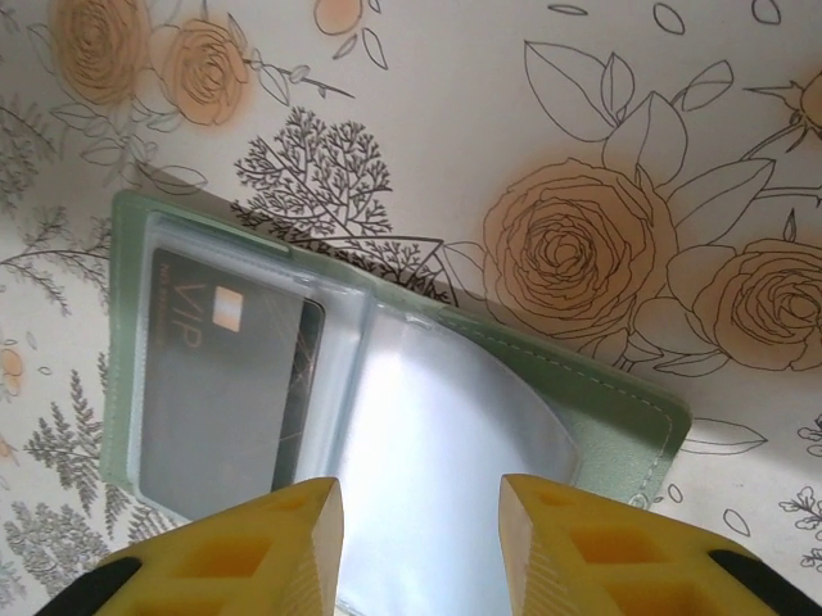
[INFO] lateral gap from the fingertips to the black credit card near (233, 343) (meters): 0.052 left
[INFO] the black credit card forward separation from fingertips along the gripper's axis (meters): 0.054
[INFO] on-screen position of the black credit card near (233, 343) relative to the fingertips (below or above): above
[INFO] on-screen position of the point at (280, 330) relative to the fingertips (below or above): above
